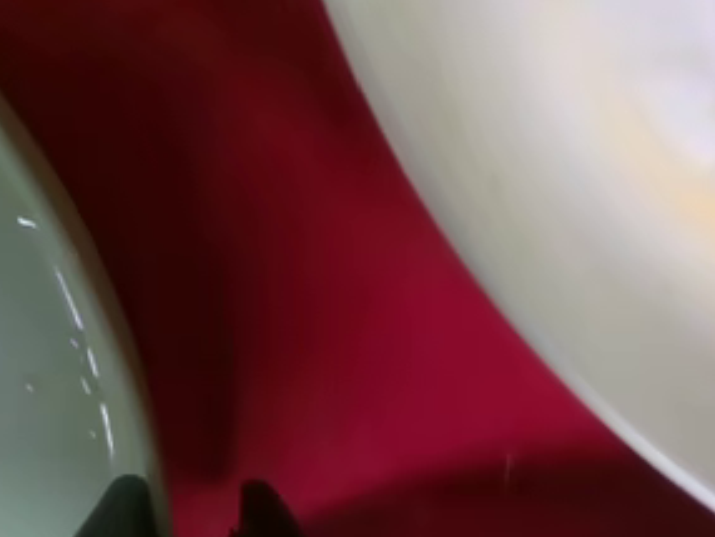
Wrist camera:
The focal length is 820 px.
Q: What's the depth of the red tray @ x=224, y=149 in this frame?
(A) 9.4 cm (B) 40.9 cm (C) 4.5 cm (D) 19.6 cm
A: A
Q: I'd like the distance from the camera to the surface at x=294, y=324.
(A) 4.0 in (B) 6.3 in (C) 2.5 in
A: A
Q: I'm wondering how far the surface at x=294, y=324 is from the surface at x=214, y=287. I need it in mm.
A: 11 mm.
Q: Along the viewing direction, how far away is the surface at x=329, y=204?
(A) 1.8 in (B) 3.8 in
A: B
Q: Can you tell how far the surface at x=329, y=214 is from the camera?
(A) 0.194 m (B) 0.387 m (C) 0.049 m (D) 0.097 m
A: D
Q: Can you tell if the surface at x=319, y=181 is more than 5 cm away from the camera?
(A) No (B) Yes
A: B
